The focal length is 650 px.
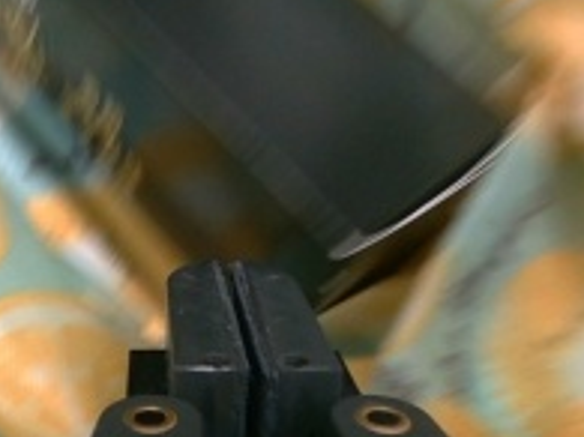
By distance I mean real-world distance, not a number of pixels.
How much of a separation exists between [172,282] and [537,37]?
82 mm

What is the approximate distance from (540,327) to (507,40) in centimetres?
5.4

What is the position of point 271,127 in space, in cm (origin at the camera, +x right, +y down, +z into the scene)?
(-0.4, -1.5, 11.3)

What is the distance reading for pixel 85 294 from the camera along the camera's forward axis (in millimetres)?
139

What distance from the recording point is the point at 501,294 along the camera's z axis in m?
0.124

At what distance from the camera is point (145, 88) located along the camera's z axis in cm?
12.3

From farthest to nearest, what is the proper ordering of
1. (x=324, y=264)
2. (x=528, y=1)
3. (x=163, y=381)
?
(x=528, y=1) > (x=324, y=264) > (x=163, y=381)

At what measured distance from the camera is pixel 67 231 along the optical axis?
148mm

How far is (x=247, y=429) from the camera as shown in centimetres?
8.0

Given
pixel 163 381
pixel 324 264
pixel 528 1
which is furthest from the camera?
pixel 528 1

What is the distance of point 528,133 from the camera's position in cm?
12.8

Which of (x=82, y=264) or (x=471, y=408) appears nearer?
(x=471, y=408)

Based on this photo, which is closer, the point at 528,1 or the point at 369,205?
the point at 369,205

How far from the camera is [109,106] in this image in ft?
0.448

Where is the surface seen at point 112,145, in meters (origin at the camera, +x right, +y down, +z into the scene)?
(-0.041, -0.017, 0.145)

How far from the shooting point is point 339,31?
0.419ft

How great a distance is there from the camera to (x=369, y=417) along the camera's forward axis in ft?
0.238

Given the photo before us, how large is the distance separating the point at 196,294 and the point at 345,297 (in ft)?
0.081

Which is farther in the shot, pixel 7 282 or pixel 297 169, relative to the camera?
pixel 7 282

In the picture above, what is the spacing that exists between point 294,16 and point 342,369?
7.1cm

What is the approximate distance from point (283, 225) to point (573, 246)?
0.190 ft

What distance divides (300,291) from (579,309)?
0.063 meters

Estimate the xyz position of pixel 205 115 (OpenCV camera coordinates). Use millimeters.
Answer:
(-16, -18, 115)
